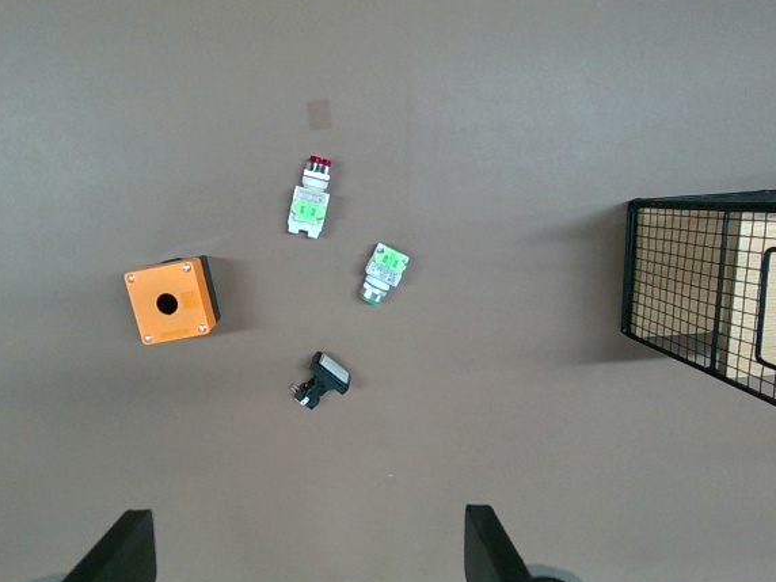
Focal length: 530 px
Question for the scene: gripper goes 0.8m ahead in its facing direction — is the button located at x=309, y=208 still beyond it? No
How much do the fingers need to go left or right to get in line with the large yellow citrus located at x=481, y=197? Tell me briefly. The camera can't see the large yellow citrus from here.
